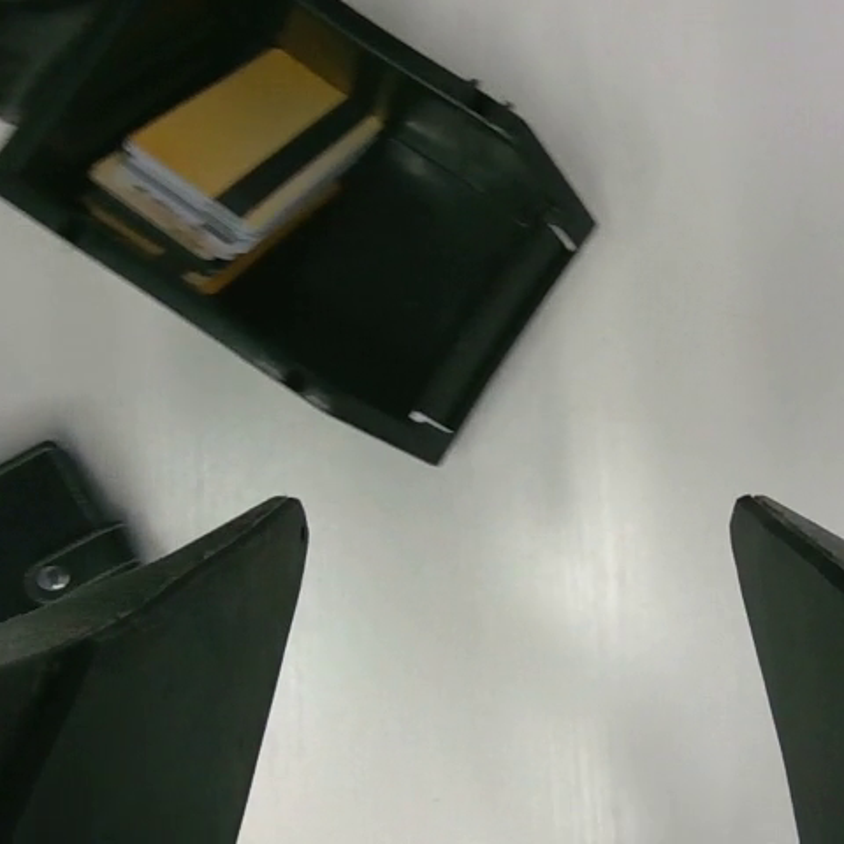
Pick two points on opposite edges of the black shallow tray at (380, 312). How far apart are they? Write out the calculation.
True size ≈ 17.6 cm
Edge pixels: (82, 39), (521, 328)
Size in the image = √((521 - 82)² + (328 - 39)²) = 526 px
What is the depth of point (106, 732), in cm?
8.0
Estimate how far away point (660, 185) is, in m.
0.345
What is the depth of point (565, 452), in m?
0.343
